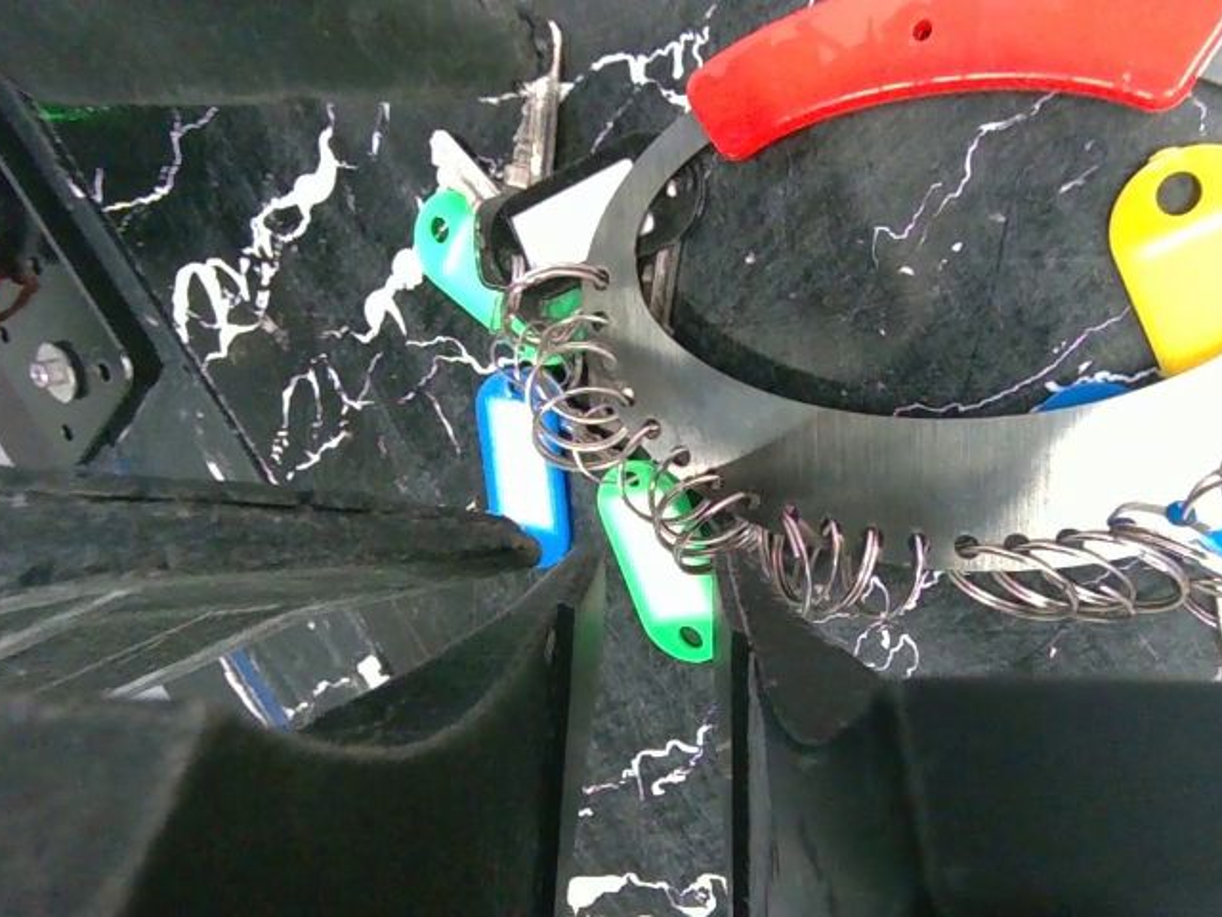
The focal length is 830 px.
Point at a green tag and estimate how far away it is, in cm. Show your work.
Position in the image: (674, 597)
Opposite edges: (621, 466), (704, 661)
Size in the image = √((704 − 621)² + (661 − 466)²) = 212 px
Physical size ≈ 4.9 cm
Depth = focal length × physical size ÷ size in the image = 830 × 4.9 ÷ 212 = 19.2 cm
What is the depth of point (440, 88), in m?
0.11
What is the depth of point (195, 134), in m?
0.21
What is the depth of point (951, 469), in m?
0.14
